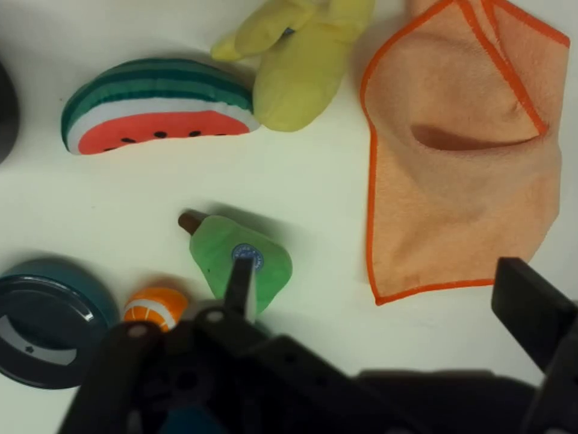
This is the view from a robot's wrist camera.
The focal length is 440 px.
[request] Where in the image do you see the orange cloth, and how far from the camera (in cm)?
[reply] 458,199, 32 centimeters
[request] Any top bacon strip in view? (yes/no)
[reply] no
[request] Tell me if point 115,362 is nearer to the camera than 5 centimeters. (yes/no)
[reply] no
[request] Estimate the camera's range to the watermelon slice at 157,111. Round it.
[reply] The picture puts the watermelon slice at 157,111 at a depth of 27 centimeters.
